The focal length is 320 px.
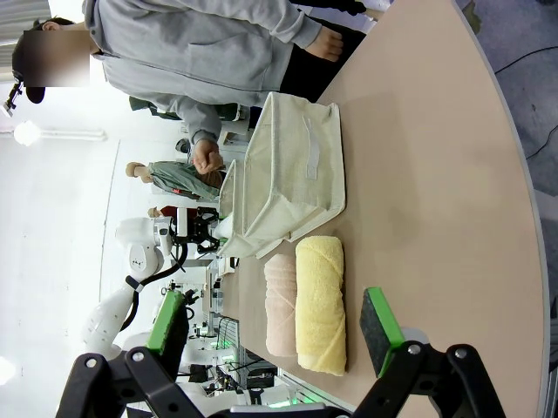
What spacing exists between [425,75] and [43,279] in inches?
232.98

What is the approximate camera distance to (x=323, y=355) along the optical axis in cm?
43.8

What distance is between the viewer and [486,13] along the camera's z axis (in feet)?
3.322

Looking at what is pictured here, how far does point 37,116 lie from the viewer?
4213 mm

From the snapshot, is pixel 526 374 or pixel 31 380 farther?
pixel 31 380

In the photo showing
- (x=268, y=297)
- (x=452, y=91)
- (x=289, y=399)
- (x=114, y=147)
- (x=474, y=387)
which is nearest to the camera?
(x=474, y=387)

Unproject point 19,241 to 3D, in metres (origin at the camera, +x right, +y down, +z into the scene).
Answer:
(-4.603, 0.467, 4.225)

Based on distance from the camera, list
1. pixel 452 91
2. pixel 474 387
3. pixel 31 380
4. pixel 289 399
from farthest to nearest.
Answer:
pixel 31 380, pixel 289 399, pixel 452 91, pixel 474 387

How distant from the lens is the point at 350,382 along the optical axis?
446mm

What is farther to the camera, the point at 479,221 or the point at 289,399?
the point at 289,399

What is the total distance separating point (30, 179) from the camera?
4555mm

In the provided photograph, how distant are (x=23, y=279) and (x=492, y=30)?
6.482 metres

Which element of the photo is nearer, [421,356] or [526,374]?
[421,356]

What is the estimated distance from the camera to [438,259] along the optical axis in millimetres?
318

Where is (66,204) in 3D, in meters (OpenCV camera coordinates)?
(-3.833, -0.199, 4.789)

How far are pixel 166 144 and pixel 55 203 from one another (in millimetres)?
2440

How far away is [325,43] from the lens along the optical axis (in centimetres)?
62.6

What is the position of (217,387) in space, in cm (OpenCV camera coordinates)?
(-55.8, 153.1, 249.8)

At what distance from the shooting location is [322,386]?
534 mm

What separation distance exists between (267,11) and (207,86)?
27.4 centimetres

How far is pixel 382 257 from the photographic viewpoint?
42.0 centimetres

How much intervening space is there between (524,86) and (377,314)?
132.5 cm

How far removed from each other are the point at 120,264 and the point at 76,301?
1060mm
